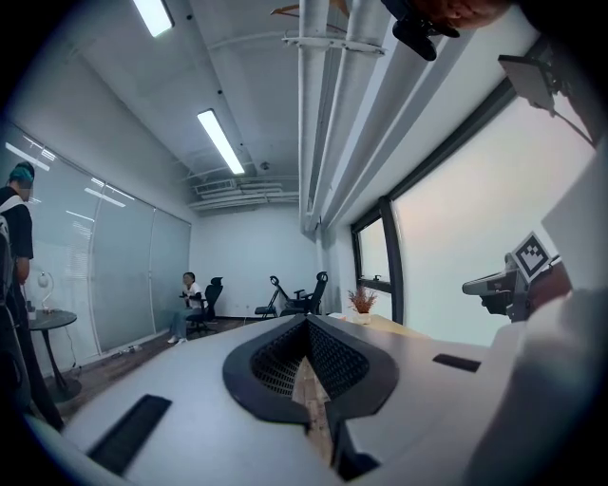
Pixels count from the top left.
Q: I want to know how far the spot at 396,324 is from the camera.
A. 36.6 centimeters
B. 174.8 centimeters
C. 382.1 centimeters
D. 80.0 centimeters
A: D.
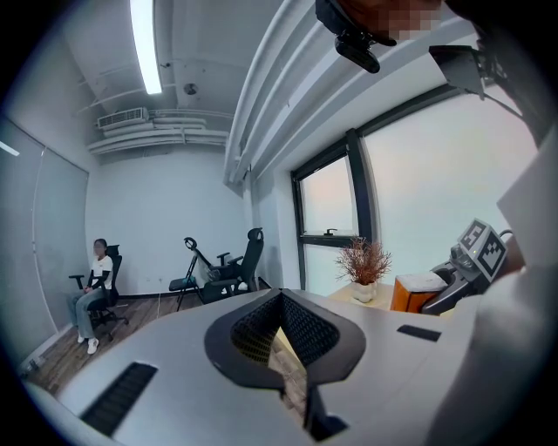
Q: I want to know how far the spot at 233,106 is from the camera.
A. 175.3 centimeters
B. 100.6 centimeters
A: A.
